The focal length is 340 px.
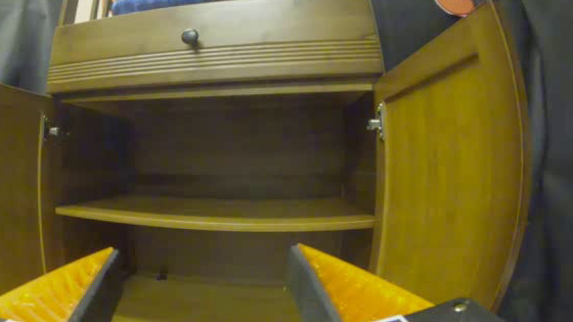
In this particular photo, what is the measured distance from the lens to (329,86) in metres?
0.463

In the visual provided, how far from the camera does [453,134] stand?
0.882ft

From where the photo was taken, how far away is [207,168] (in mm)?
831

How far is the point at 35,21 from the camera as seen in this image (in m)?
0.780

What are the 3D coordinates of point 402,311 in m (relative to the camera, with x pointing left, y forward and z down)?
(-0.043, 0.099, 0.059)

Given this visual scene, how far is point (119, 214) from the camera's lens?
481mm

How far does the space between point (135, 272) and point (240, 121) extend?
57.4 cm

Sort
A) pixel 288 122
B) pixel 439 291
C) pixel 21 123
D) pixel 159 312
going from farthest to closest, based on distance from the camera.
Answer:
pixel 288 122 → pixel 159 312 → pixel 21 123 → pixel 439 291

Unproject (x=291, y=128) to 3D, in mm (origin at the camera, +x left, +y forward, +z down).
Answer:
(-13, 833, -93)

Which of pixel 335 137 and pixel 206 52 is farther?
pixel 335 137

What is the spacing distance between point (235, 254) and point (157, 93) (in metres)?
0.557

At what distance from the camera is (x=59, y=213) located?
1.507ft

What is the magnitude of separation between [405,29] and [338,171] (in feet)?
1.690

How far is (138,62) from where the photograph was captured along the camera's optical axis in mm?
447

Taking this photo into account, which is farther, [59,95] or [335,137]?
[335,137]

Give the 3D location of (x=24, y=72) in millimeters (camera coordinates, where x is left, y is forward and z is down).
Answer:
(807, 744, -299)

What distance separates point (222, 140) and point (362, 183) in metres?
0.397

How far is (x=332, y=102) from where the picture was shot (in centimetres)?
61.9

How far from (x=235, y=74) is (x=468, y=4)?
93.4 centimetres

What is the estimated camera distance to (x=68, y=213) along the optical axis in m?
0.459

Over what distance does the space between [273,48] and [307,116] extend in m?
0.389

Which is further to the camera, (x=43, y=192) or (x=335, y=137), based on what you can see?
(x=335, y=137)

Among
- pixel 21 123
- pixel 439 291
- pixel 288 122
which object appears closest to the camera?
pixel 439 291
